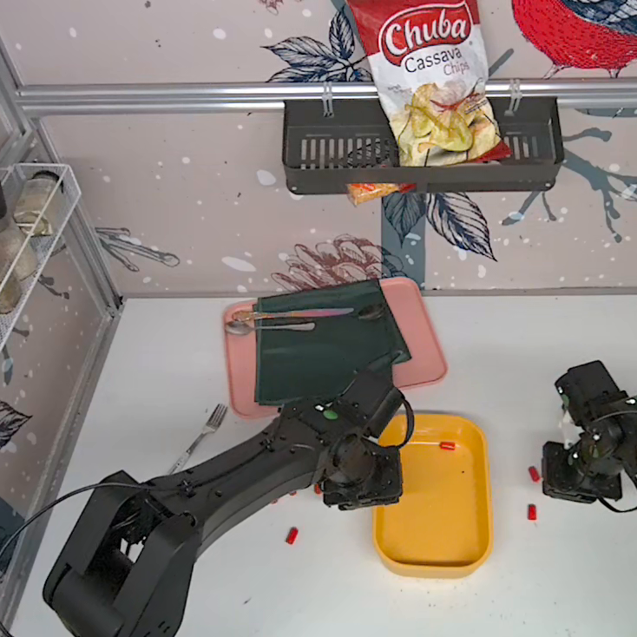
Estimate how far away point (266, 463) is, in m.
0.562
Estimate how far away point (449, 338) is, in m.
1.158
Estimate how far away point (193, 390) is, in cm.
109.2
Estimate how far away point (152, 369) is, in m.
1.120
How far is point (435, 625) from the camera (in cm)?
85.2
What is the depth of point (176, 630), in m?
0.495
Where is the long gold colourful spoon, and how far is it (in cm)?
(242, 312), 120.4 cm
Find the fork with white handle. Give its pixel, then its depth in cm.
(214, 421), 105.2 cm
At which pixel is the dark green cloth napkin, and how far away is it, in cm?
(287, 362), 112.2 cm
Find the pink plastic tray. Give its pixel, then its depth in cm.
(425, 364), 111.1 cm
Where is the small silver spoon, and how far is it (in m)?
(236, 326), 1.163 m
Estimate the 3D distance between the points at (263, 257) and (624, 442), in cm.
78.6
